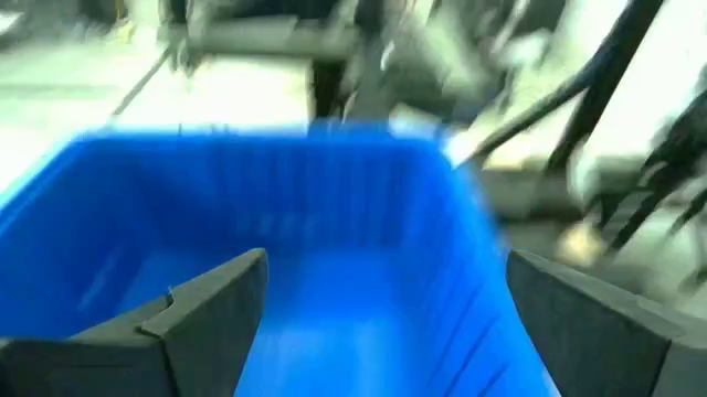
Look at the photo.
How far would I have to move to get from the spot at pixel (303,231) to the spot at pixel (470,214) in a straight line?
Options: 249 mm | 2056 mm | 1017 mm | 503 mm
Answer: 249 mm
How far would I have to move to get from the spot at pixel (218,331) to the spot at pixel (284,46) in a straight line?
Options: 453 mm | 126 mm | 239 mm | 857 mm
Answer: 857 mm
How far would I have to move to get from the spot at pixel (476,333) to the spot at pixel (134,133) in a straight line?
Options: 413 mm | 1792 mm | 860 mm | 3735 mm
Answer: 413 mm
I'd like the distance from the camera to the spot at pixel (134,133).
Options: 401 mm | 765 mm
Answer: 401 mm
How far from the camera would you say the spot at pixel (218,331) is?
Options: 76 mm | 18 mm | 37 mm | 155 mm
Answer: 76 mm
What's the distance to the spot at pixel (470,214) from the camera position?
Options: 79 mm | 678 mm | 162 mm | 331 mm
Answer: 331 mm
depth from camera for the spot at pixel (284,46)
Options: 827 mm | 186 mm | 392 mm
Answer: 827 mm
